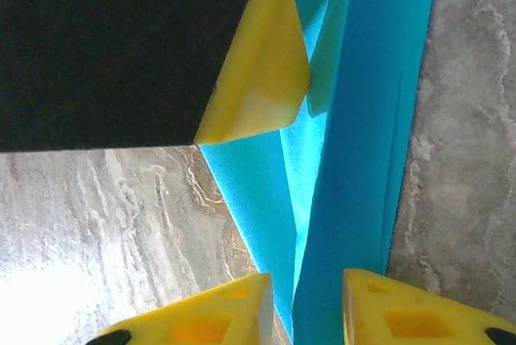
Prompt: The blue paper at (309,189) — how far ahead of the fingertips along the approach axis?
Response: 0.022 m

